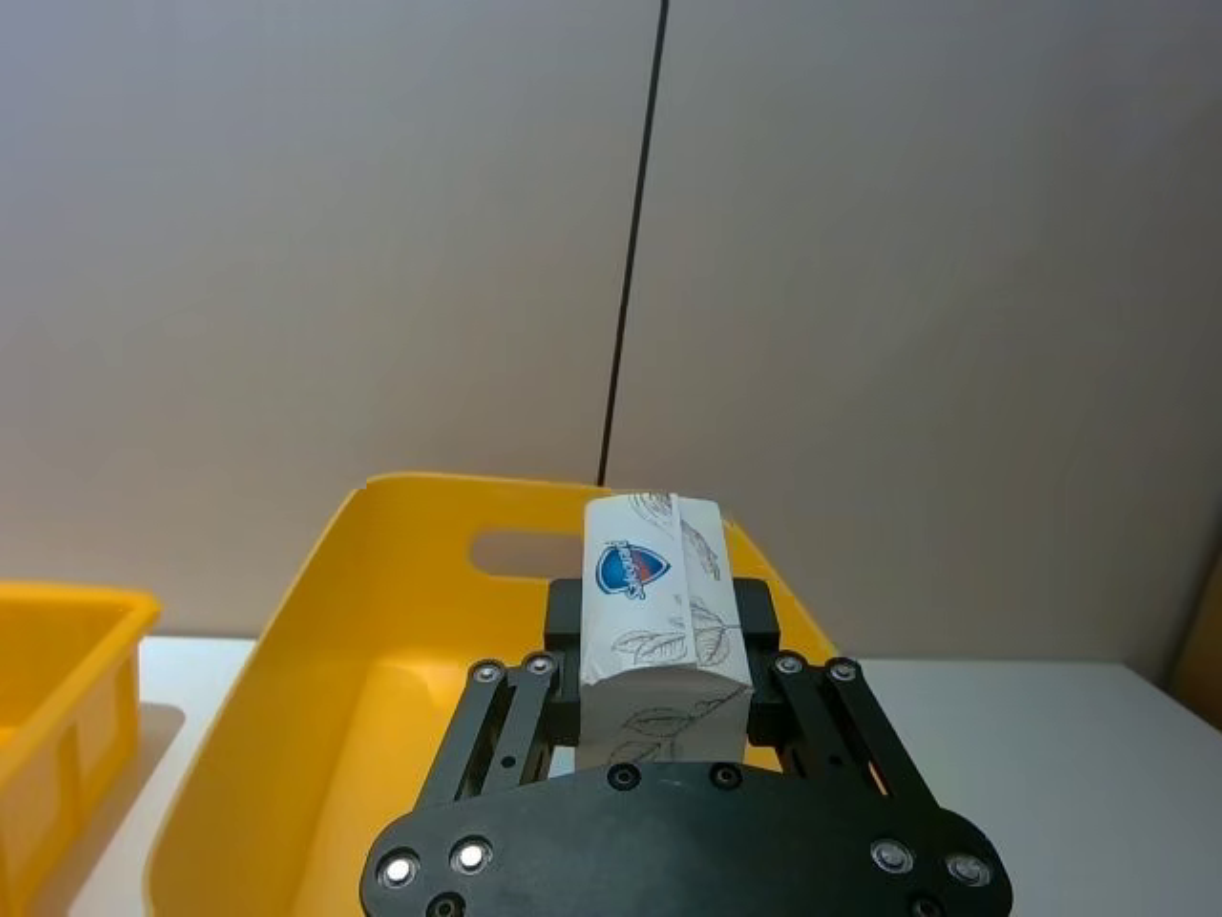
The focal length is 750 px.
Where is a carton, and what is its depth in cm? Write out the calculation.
Location: (653, 602)
Opposite edges: (580, 629), (741, 633)
Span in pixels = √((741 − 580)² + (633 − 629)²) = 161 px
True span ≈ 3.2 cm
Distance = focal length × true span / span in pixels = 750 × 3.2 / 161 = 14.9 cm
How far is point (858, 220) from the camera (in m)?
0.434
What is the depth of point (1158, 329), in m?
0.489
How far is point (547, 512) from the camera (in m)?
0.430
